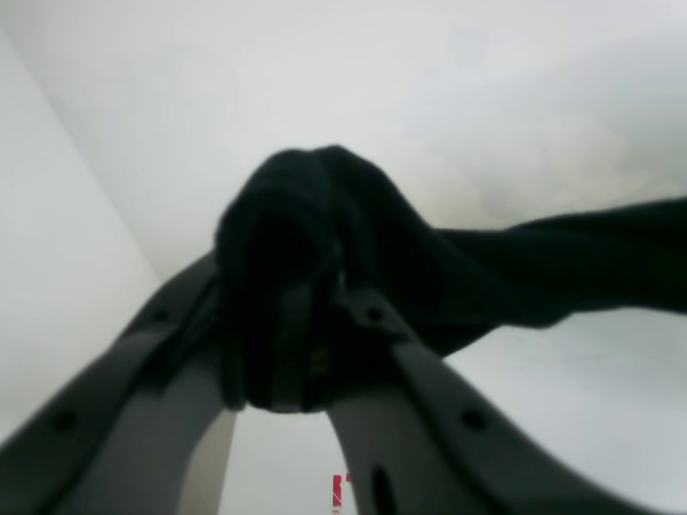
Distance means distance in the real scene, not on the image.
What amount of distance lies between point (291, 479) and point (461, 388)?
0.531 metres

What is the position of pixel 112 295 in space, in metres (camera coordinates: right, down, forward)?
(-0.315, 0.051, 0.581)

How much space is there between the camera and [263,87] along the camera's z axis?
0.507m

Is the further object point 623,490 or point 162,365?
point 623,490

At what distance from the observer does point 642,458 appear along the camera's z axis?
0.478 meters

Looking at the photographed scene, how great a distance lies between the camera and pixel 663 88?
19.25 inches

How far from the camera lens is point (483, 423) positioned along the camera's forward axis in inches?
2.60

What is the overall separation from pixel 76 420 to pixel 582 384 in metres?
0.586

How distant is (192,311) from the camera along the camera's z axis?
0.086m

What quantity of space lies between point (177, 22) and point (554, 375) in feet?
1.890

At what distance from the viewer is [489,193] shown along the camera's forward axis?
22.78 inches

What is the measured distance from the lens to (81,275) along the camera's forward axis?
1.764ft

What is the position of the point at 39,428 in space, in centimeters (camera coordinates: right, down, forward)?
(-4.1, 2.3, 5.5)

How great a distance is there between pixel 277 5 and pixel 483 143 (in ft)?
0.861

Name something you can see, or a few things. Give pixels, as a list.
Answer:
- T-shirt (653,256)

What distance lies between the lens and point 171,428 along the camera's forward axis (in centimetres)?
7.9

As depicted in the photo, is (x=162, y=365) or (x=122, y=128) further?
(x=122, y=128)

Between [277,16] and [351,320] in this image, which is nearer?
[351,320]
